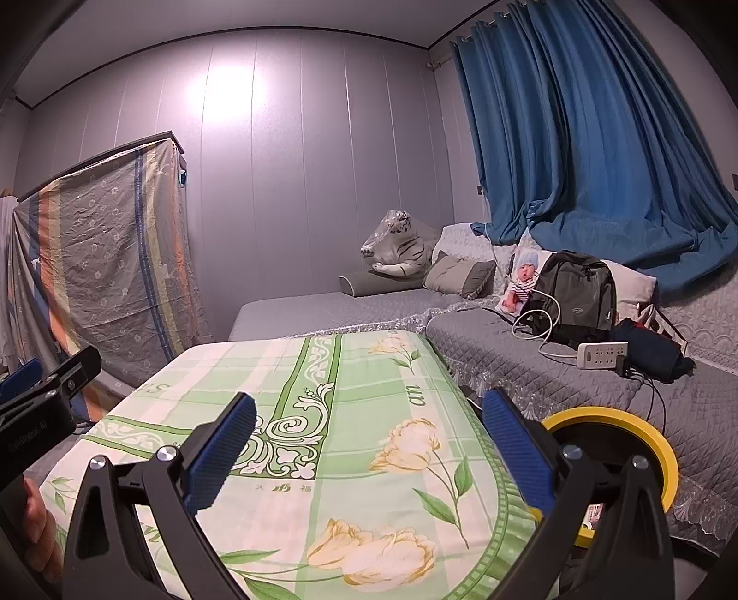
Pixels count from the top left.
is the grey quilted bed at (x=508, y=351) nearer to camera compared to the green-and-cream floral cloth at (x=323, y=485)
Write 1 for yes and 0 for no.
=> 0
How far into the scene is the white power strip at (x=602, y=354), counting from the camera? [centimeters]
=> Approximately 63.8 cm.
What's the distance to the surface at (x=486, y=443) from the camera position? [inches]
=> Approximately 13.1 in.
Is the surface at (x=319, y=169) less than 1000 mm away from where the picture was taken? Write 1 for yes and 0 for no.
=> 0
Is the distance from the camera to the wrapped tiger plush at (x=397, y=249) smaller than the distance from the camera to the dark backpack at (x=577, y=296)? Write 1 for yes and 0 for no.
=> 0
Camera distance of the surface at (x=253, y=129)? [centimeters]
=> Approximately 170.7 cm.
